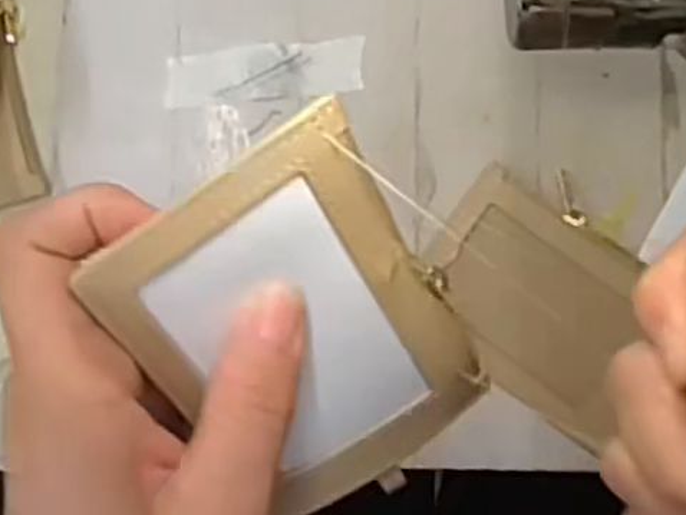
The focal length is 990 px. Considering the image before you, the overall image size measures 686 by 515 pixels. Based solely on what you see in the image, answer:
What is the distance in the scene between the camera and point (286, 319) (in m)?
0.245

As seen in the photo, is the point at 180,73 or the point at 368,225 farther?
the point at 180,73

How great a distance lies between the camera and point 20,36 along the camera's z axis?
435 mm

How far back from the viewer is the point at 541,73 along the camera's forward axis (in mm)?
437

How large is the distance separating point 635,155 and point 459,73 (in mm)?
82

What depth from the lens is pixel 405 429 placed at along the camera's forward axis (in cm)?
28.0

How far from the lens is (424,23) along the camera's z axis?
438 millimetres

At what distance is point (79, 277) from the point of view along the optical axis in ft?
0.726

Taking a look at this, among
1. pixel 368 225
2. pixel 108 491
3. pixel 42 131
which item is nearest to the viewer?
pixel 108 491

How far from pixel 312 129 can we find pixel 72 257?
0.205 feet

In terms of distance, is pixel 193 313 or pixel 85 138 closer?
pixel 193 313

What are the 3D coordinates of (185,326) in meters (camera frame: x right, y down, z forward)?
(-0.038, 0.017, 0.238)

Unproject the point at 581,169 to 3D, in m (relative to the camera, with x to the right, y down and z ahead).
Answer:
(0.102, -0.037, 0.433)

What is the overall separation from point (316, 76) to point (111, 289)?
0.230 m

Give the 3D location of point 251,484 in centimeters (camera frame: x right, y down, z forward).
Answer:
(-2.1, 5.2, 22.7)

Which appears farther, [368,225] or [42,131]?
[42,131]

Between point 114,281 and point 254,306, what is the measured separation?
36 millimetres

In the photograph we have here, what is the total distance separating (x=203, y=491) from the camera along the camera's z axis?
225 mm

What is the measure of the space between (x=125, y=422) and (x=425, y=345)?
0.086 meters

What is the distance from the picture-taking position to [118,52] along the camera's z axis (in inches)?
17.16

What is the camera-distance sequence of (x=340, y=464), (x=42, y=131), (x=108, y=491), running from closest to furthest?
(x=108, y=491) < (x=340, y=464) < (x=42, y=131)

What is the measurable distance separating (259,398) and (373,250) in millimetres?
47

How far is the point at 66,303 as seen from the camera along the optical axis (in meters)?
0.220
